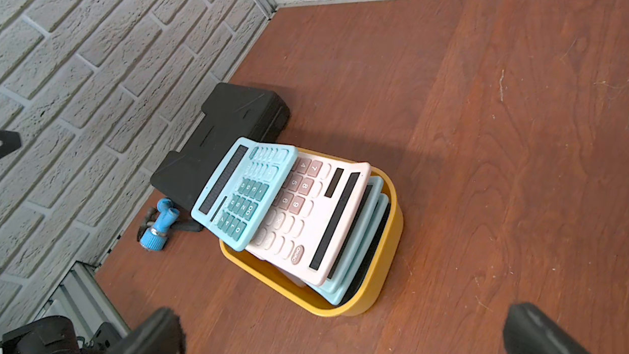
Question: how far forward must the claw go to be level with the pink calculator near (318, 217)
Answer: ~8.5 inches

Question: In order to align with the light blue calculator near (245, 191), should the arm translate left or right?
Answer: left

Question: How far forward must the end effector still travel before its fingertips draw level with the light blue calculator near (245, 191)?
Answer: ~10.4 inches

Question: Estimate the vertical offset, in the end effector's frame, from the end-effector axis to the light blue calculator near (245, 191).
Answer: down by 5.8 inches

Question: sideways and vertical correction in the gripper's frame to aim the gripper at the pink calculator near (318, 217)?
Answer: left by 1.2 inches, down by 5.6 inches

